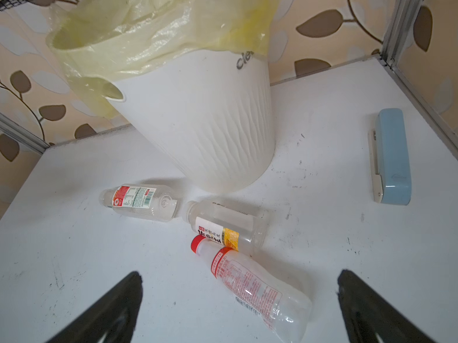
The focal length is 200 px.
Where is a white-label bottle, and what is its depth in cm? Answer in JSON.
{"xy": [266, 295], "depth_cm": 24.5}
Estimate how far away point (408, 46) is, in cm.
48.4
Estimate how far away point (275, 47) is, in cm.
51.3
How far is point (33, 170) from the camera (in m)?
0.666
